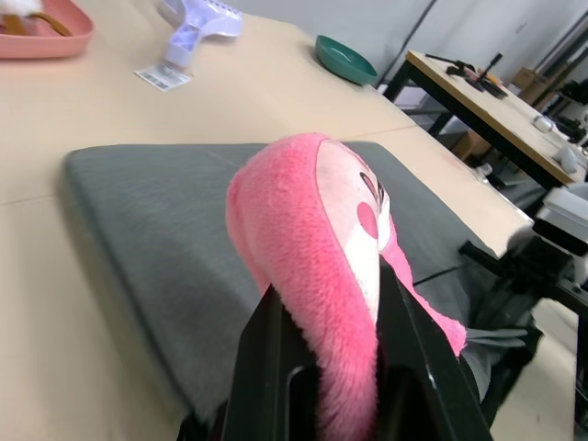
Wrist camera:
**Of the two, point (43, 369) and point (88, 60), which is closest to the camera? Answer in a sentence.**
Point (43, 369) is closer to the camera.

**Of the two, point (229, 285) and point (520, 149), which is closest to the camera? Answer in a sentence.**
Point (229, 285) is closer to the camera.

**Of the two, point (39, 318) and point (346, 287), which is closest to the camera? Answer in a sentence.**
Point (346, 287) is closer to the camera.

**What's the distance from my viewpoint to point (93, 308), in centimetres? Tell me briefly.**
Around 19.4 centimeters.

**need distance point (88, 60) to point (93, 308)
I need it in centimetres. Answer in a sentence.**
It's about 28.7 centimeters.

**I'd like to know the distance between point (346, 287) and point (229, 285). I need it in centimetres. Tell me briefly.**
Roughly 15.1 centimeters.

